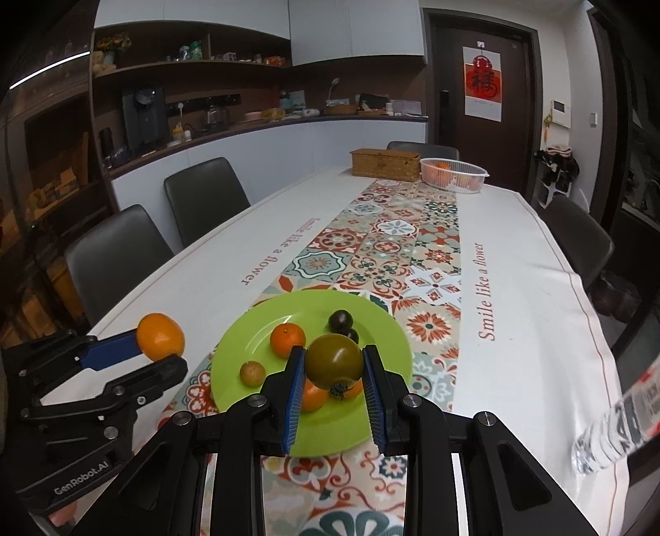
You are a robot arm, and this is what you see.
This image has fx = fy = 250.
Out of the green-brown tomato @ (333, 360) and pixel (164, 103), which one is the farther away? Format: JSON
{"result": "pixel (164, 103)"}
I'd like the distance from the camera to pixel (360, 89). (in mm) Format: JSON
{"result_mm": 1624}
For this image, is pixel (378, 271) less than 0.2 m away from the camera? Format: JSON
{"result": false}
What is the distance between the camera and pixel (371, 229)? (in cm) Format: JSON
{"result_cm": 53}
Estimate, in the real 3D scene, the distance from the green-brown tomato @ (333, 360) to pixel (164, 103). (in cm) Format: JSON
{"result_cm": 161}
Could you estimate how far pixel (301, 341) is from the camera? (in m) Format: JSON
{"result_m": 0.27}
